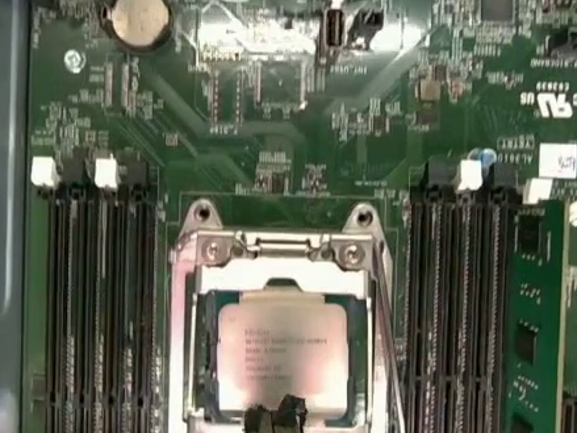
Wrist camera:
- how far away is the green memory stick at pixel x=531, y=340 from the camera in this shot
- Close to 0.169 m.
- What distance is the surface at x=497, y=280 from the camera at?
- Maybe 0.184 m.
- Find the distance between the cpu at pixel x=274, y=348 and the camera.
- I'd estimate 0.175 m.
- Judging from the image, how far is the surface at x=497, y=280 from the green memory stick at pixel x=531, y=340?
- It comes to 0.023 m.
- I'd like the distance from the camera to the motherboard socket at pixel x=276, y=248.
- Its depth is about 0.178 m.
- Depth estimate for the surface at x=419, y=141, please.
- Roughly 0.186 m.
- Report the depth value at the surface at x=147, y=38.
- Approximately 0.173 m.
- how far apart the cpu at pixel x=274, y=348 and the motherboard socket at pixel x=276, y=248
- The distance is about 0.033 m.
